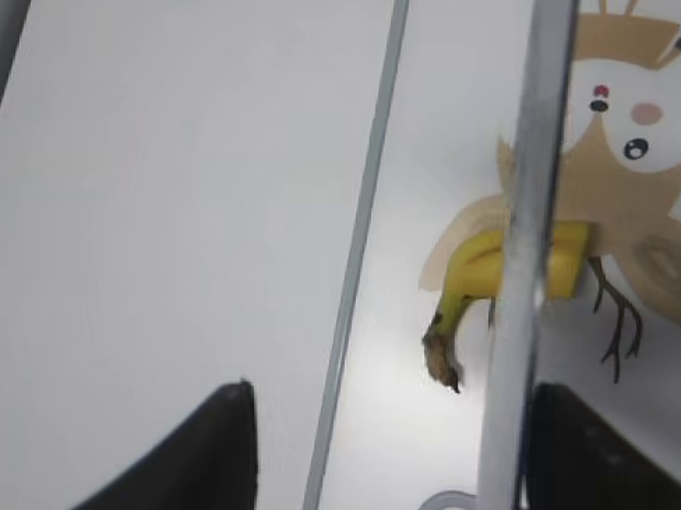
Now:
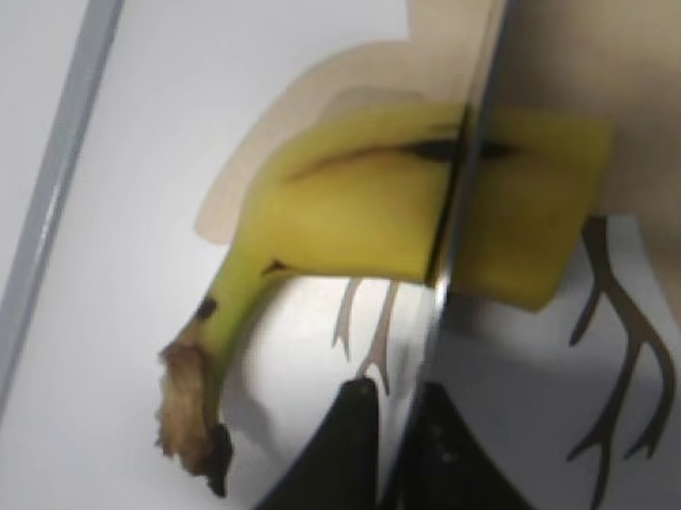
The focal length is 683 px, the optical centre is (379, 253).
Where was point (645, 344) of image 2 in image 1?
[626, 308]
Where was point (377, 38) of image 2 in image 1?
[490, 195]
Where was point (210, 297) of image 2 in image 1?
[438, 313]
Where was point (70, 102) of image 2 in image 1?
[358, 240]
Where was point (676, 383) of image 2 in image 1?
[642, 323]
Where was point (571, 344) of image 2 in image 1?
[594, 312]
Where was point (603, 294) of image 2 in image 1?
[604, 289]
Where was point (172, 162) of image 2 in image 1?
[407, 259]
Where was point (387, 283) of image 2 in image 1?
[509, 298]
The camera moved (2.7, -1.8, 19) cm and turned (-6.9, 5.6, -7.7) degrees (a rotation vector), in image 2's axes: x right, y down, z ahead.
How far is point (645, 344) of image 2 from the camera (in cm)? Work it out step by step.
Match in image 1: (626, 308)
Lens distortion: small
Corrected for the turn = (626, 308) rotated by (6.9, -5.6, 7.7) degrees = (548, 252)
Shift in x = 548 - 645 = -97 px
Pixels from centre = 548 - 379 = 169 px
Depth = (focal length · move right - pixels from centre · move ahead) / shift = (683 · 2.7 - 169 · 19) / (-97) = (1844.1 - 3211) / (-97) = -1366.9 / (-97) = 14.1 cm
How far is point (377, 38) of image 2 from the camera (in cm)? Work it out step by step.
Match in image 1: (490, 195)
Lens distortion: small
Corrected for the turn = (490, 195) rotated by (6.9, -5.6, 7.7) degrees = (436, 123)
Shift in y = 123 - 38 = 85 px
Pixels from centre = 123 - 253 = -130 px
Depth = (focal length · move down - pixels from centre · move ahead) / shift = (683 · (-1.8) - (-130) · 19) / 85 = (-1229.4 - (-2470)) / 85 = 1240.6 / 85 = 14.6 cm
